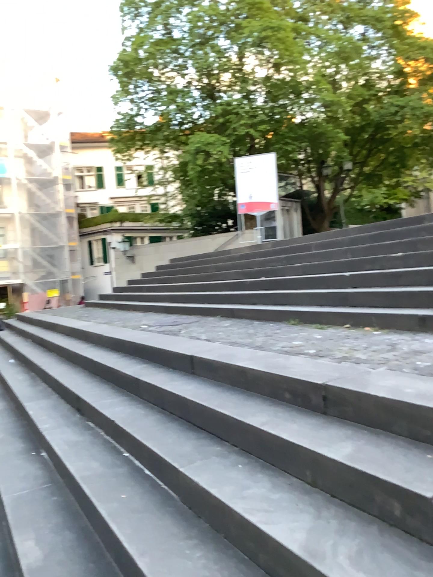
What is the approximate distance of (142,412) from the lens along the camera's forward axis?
119 inches

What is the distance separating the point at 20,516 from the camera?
7.95 feet

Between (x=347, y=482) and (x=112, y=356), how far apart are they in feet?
10.3

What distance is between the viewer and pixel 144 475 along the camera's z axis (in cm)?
239

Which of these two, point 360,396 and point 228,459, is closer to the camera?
point 360,396

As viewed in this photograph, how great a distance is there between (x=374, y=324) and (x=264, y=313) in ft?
4.44

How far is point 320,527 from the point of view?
59.1 inches

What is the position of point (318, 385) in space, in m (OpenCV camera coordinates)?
(0.47, 0.47, 2.18)

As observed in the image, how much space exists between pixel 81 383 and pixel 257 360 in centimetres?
202

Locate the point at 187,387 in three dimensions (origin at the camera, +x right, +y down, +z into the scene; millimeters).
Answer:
(-181, 675, 3045)

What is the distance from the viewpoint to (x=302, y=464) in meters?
1.84

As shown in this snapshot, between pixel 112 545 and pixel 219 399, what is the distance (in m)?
0.93

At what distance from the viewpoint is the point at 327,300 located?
4.75 metres

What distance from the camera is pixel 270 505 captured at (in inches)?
66.4

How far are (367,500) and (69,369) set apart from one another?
3805 mm

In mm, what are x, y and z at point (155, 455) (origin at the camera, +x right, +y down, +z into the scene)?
(-297, 858, 2359)

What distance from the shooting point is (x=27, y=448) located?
11.3 ft

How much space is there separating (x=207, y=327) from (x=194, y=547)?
3.00 m

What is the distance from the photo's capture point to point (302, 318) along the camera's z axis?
4.53 m
